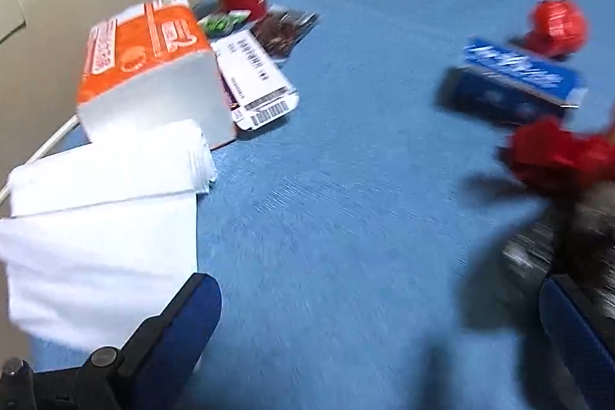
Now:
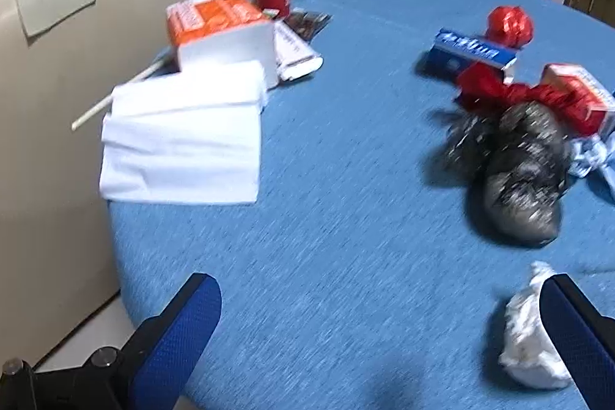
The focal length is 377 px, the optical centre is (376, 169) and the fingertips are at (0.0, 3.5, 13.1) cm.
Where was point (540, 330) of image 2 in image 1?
out of view
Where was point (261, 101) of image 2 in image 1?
[201, 183]
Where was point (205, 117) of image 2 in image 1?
[123, 218]
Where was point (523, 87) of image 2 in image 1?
[600, 145]
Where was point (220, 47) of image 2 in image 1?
[141, 99]
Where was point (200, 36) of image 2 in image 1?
[106, 85]
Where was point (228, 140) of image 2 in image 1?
[147, 267]
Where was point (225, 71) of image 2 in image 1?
[146, 140]
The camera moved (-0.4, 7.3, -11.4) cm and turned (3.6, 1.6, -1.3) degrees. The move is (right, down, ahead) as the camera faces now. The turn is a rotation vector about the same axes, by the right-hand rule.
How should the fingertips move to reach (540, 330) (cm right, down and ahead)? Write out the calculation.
Same point in image 1: out of view, so can't triangulate
Depth by eye ≈ 15.4 cm
Right of the camera ≈ 7.7 cm
Down from the camera ≈ 7.6 cm
Offset = (right, down, depth) - fingertips = (7.7, 7.6, 15.4) - (0.0, 3.5, 13.1) = (7.7, 4.1, 2.3) cm
If I closed now, would that point be between the fingertips? no
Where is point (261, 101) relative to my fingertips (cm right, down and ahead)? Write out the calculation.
Same point in image 1: (201, 183)
Lens distortion: significant, but it mostly cancels in the depth
Corrected for the turn = (201, 183) rotated by (-3.6, -1.6, 1.3) degrees = (187, 203)
Shift in y = 203 - 101 = 102 px
Pixels from centre = 203 - 169 = 34 px
Depth = (focal length × move down - pixels from centre × move ahead) / shift = (377 × 7.3 - 34 × (-11.4)) / 102 = (2752.1 - (-387.6)) / 102 = 3139.7 / 102 = 30.8 cm
Right of the camera ≈ -9.9 cm
Down from the camera ≈ -5.8 cm
Offset = (right, down, depth) - fingertips = (-9.9, -5.8, 30.8) - (0.0, 3.5, 13.1) = (-9.9, -9.3, 17.7) cm
If I closed now, would that point be between the fingertips? no
